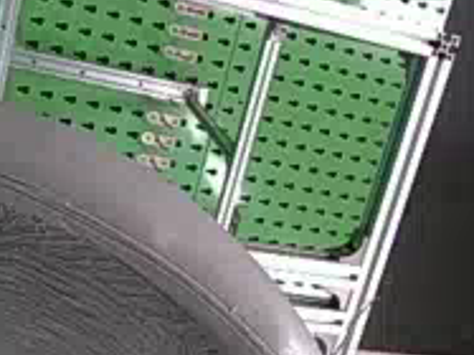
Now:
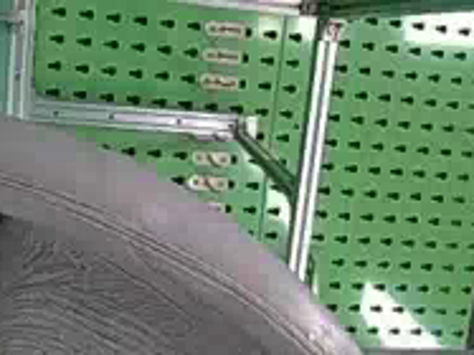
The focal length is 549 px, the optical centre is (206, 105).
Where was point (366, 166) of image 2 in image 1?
[294, 142]
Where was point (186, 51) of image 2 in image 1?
[154, 24]
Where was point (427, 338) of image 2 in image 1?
hidden
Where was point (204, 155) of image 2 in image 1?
[158, 116]
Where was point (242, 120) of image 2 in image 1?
[195, 90]
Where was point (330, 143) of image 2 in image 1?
[267, 119]
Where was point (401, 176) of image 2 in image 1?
[322, 155]
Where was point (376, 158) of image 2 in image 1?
[303, 137]
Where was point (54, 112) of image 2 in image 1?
[32, 61]
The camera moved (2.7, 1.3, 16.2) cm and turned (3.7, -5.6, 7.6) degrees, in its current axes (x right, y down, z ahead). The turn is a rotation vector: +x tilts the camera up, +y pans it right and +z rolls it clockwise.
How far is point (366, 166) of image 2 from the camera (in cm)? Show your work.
Match in image 1: (294, 142)
Lens distortion: small
With the camera's turn undone = (294, 142) rotated by (-3.7, 5.6, -7.6) degrees = (357, 163)
Shift in x = 357 - 366 = -9 px, too small to triangulate
Depth by eye: about 112.0 cm
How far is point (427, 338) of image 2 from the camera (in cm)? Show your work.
Match in image 1: hidden, so can't triangulate
Depth by eye: about 119.1 cm
